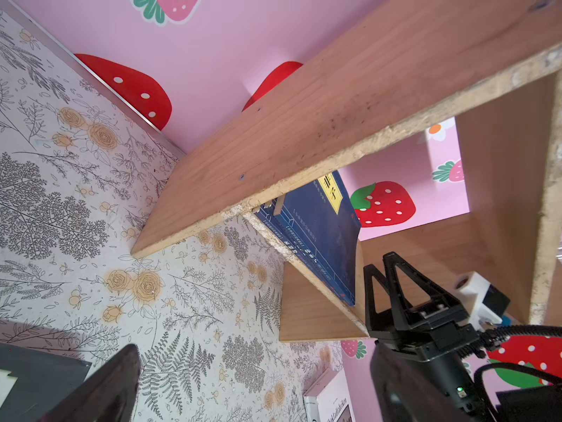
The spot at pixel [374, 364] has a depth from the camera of 92 mm.
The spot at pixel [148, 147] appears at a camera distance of 398 mm.
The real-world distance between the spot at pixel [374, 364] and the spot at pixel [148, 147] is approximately 438 mm.
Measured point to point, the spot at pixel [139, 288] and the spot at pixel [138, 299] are 14 mm apart.
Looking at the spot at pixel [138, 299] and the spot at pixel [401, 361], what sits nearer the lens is the spot at pixel [401, 361].
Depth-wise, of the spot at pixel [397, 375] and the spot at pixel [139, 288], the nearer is the spot at pixel [397, 375].
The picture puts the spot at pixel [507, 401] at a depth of 233 mm.
